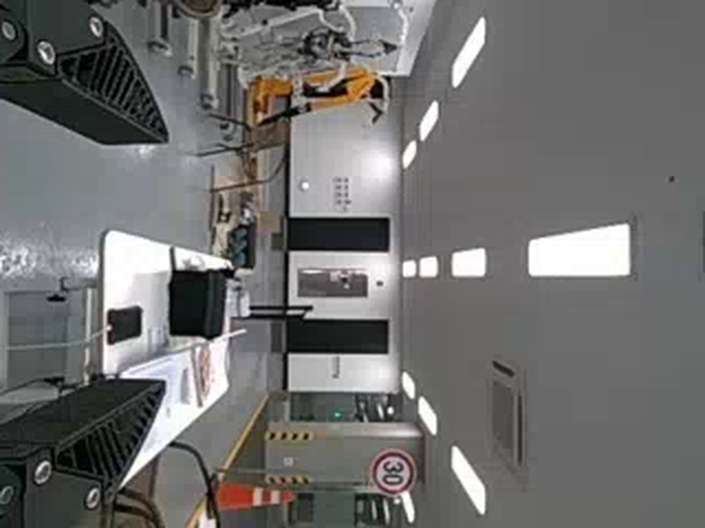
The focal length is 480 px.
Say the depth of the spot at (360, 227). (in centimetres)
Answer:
approximately 890.5 centimetres
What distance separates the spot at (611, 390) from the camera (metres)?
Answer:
approximately 2.623 metres
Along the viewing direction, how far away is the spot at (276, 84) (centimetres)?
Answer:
approximately 623.3 centimetres
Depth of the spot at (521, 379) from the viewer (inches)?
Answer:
approximately 153.2 inches
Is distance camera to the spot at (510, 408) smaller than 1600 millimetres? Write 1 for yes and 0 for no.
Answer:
0
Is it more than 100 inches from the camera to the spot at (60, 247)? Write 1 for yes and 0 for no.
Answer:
0
